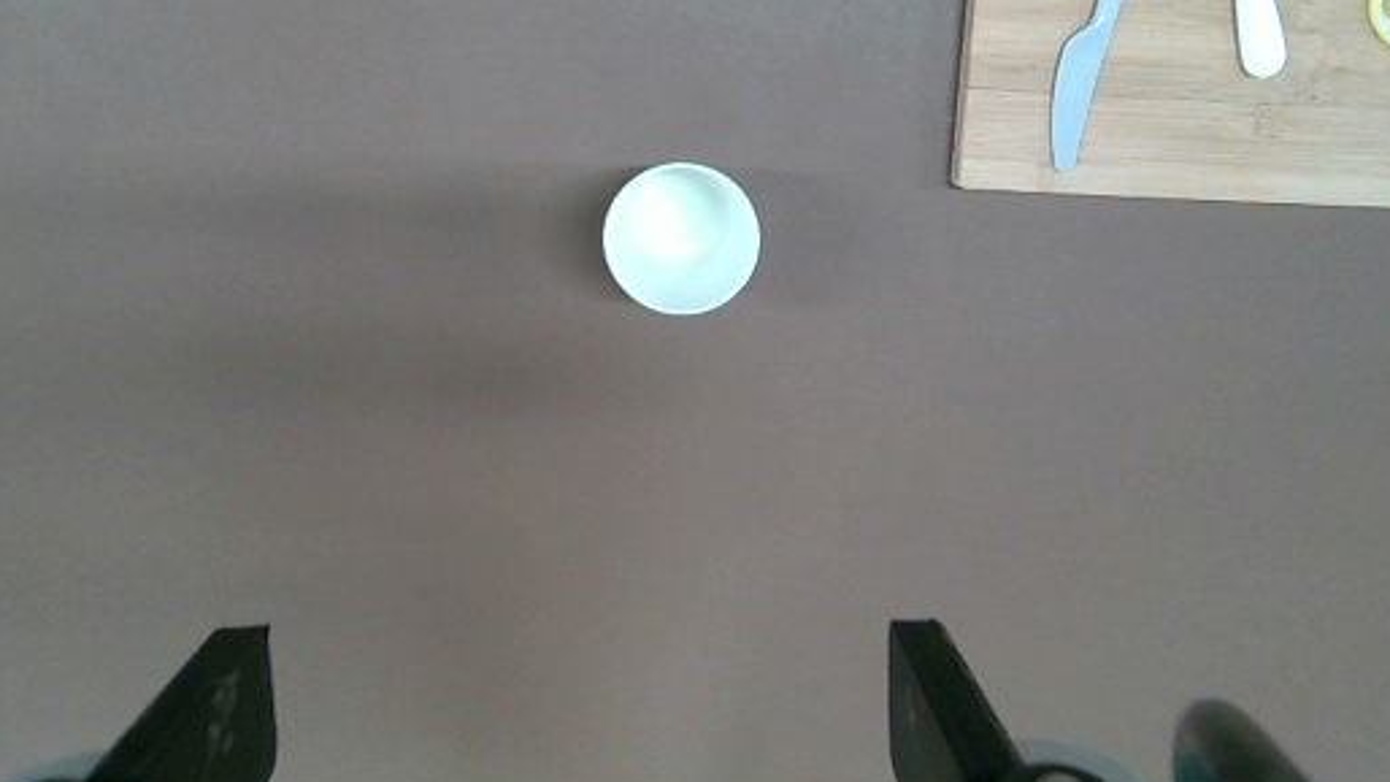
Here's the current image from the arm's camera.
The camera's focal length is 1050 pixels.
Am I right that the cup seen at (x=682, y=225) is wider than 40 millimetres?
Yes.

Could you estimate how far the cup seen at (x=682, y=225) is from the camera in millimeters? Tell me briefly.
Somewhere near 575 millimetres.

